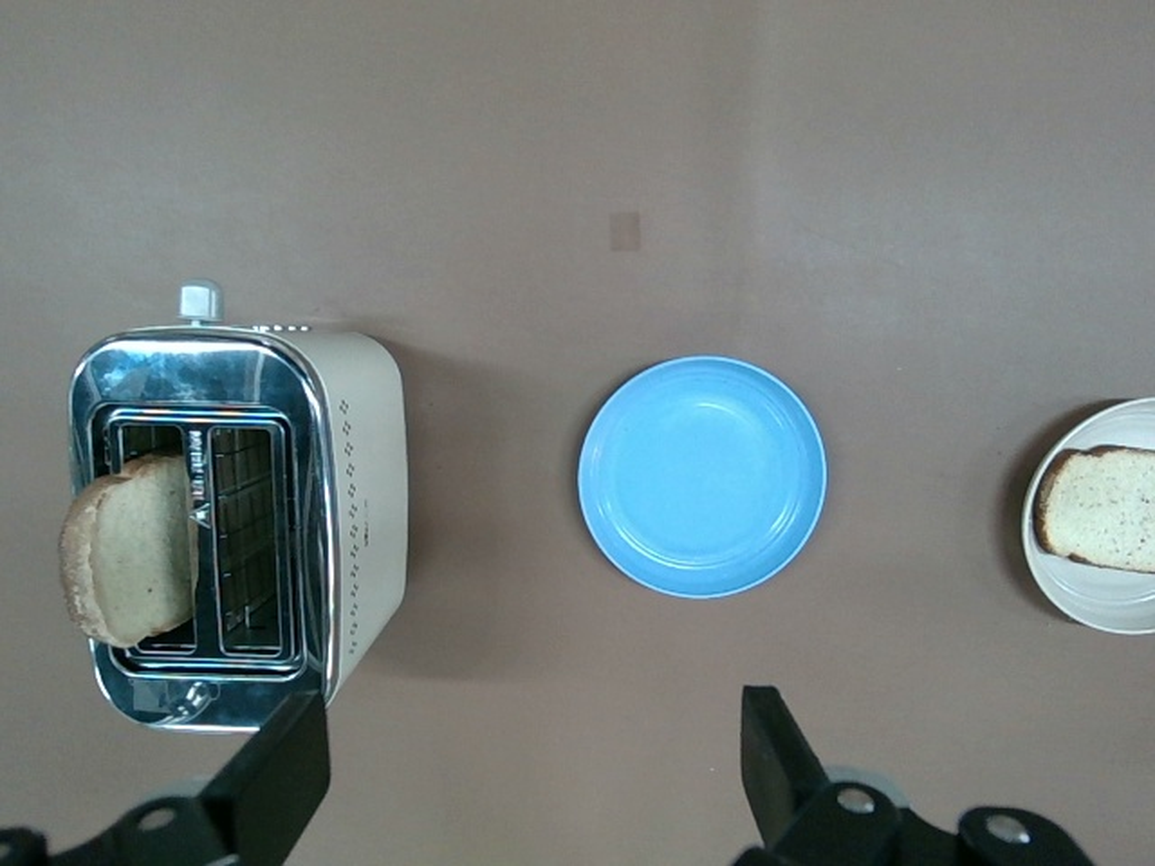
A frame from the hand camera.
Identify the smaller object in real life: the slice or the blue plate seen at (704, 459).
the slice

Which side of the image would the toaster move toward on its way to the blue plate seen at (704, 459), the left or the right?
right

I'm trying to figure out the layout here. Is the slice on the left or the right of the blue plate seen at (704, 459) in the photo?
left

Camera-relative depth: does the slice move closer or farther to get to the blue plate seen at (704, 459)?
farther

does moving the blue plate seen at (704, 459) to the toaster mean bringing it closer to the camera or farther from the camera?
closer

